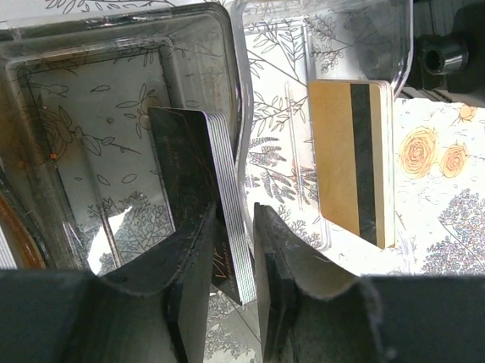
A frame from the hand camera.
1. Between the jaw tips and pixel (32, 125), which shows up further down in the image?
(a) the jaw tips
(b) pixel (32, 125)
a
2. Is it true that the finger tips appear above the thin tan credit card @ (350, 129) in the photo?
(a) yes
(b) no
b
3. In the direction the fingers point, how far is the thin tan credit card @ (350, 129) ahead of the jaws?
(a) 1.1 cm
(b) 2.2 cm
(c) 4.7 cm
c
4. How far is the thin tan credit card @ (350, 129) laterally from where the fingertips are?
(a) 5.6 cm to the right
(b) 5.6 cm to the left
a
